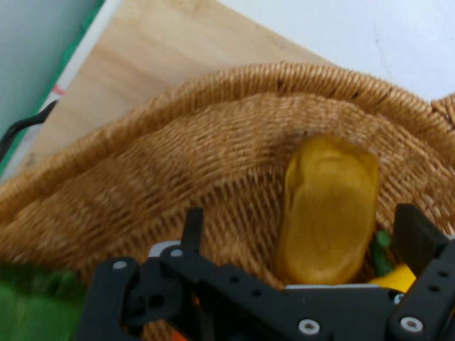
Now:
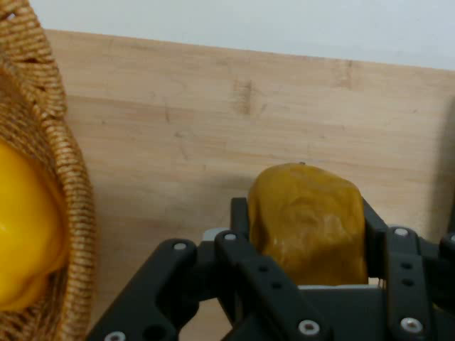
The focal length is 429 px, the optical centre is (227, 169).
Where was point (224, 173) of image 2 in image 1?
out of view
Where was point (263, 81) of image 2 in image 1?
out of view
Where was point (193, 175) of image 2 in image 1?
out of view
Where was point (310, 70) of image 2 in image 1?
out of view
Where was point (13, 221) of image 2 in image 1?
out of view
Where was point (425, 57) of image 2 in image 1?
out of view
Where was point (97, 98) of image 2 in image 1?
out of view
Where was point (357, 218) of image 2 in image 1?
moved
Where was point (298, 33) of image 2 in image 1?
out of view
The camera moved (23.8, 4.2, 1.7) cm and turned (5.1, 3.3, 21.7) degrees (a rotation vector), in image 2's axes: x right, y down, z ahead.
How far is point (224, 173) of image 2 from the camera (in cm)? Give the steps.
In image 1: out of view, so can't triangulate
Depth ~ 26.5 cm
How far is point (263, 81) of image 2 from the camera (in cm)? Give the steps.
In image 1: out of view, so can't triangulate
Depth ~ 28.0 cm
